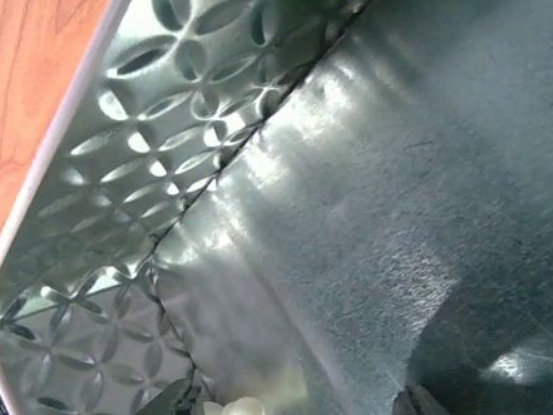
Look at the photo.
Could you work out the distance between the spot at pixel column 189, row 207 and the spot at pixel column 315, row 361 (inches)? Round it.
2 inches.
Which is nearest the camera out of the spot at pixel column 194, row 202 and the spot at pixel column 152, row 403?
The spot at pixel column 152, row 403.
The spot at pixel column 527, row 294 is how far from the camera (inches)? Round it.
3 inches.
What's the depth to the spot at pixel column 482, row 53 (inches)? Round it.
3 inches.
